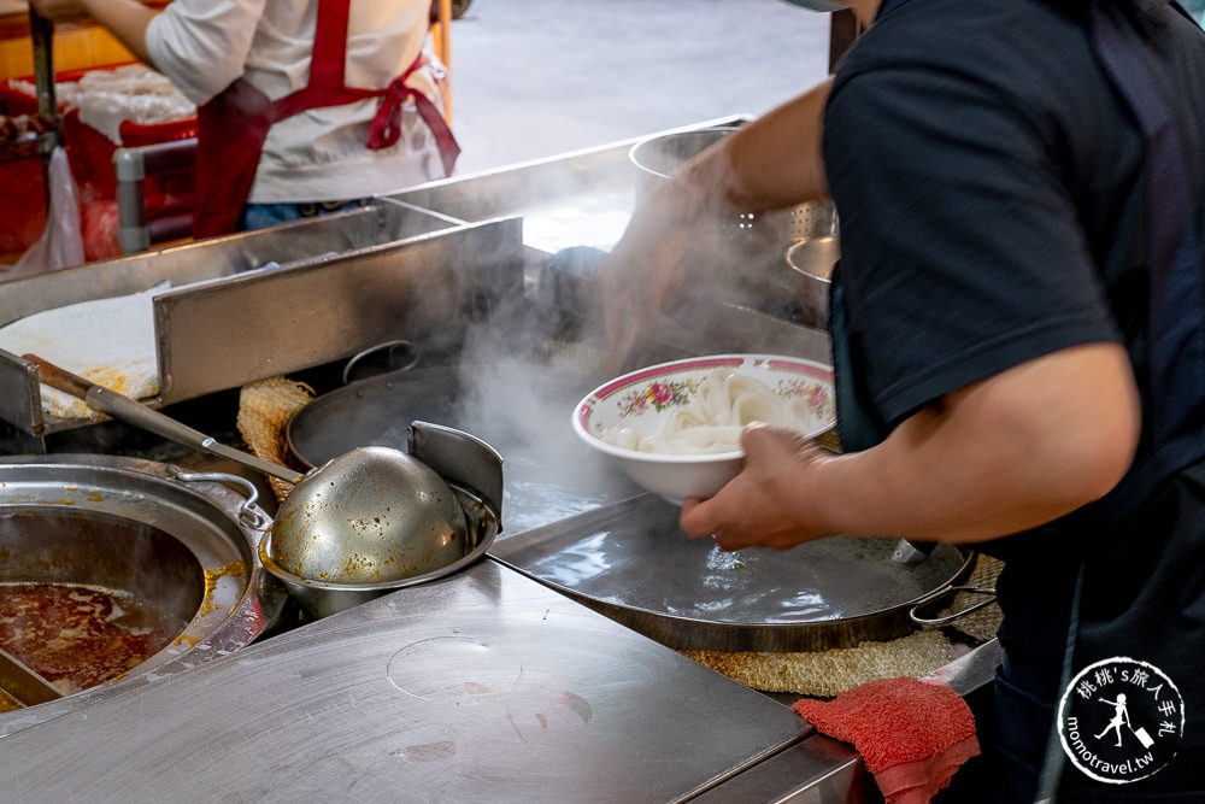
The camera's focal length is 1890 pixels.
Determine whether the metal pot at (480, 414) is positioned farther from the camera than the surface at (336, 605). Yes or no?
Yes.
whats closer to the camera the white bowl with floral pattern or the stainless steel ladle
stainless steel ladle
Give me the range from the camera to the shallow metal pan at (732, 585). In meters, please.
1.59
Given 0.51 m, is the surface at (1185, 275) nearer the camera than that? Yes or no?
No.
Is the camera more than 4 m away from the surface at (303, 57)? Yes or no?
No.
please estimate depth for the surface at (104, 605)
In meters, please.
1.56
